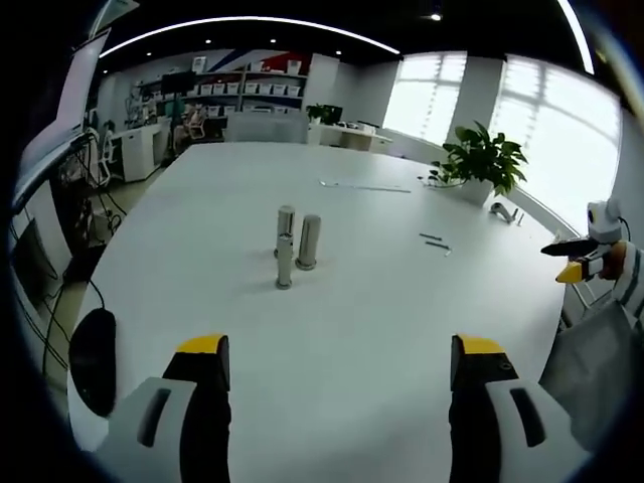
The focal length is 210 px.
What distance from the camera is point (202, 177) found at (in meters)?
0.43

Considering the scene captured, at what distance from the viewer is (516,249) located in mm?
497

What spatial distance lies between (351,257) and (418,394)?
0.642ft

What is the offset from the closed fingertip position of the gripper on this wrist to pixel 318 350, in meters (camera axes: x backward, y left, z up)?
(-0.056, 0.019, -0.033)

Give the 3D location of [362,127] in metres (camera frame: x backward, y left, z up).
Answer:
(-3.433, -0.479, 2.158)

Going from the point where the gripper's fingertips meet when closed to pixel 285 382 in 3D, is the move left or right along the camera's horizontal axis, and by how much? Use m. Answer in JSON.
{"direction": "left", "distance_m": 0.044}

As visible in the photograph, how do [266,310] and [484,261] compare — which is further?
[484,261]

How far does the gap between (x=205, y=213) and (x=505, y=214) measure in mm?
1076

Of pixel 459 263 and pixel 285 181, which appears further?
pixel 285 181

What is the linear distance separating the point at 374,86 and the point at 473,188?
4.60 m

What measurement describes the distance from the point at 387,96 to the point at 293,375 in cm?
481.5

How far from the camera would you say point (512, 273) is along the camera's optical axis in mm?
362

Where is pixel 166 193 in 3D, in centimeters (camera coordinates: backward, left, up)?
(-33.9, 36.1, 11.2)

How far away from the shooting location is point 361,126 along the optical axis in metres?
3.44

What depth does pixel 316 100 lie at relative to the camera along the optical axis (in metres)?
4.21

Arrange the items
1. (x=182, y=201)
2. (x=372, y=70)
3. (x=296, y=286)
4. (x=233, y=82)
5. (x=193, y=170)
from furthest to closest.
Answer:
1. (x=372, y=70)
2. (x=233, y=82)
3. (x=193, y=170)
4. (x=182, y=201)
5. (x=296, y=286)

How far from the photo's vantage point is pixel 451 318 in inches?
9.04

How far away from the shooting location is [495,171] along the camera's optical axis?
64.2 centimetres

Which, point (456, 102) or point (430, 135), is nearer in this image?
point (456, 102)

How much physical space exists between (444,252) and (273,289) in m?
0.31

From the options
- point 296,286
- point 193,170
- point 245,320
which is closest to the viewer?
point 245,320

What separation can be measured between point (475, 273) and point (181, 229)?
496 mm

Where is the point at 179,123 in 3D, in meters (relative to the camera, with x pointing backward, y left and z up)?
(-2.558, 2.790, 2.193)

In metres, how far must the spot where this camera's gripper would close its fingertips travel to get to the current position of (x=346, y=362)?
0.07

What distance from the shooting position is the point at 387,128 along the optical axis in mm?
3632

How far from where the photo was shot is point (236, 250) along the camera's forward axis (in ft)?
0.84

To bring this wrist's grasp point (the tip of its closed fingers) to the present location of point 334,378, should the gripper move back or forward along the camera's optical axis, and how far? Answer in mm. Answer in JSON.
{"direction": "forward", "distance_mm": 36}
